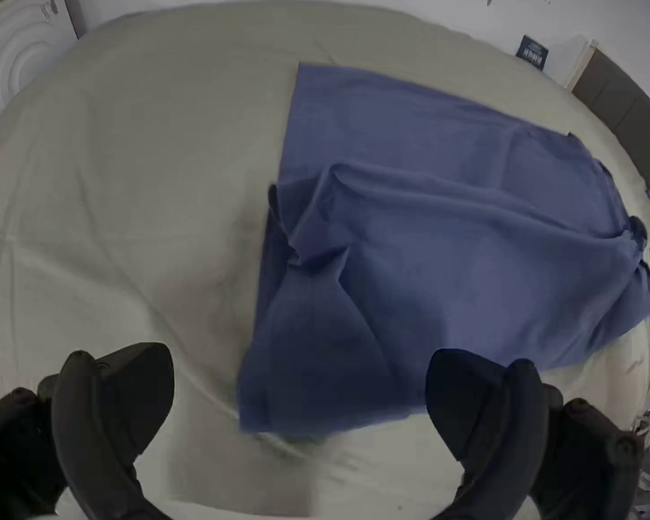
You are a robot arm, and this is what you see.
The distance between the lens and the surface at (133, 203) is 14.2 centimetres.
The distance from the camera to the surface at (414, 235) is 17.5 centimetres.
The camera sees the surface at (256, 213) at a depth of 15.2 centimetres.
Judging by eye, the surface at (329, 158) is 17.7 centimetres from the camera.
The estimated depth of the surface at (503, 220) from the camera is 16.7 centimetres.
